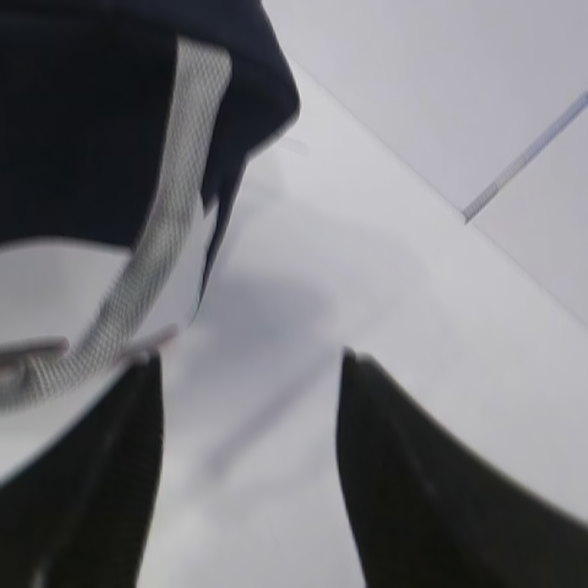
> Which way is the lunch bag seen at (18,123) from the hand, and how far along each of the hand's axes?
Head 0.07 m left, 0.04 m up and 0.10 m forward.
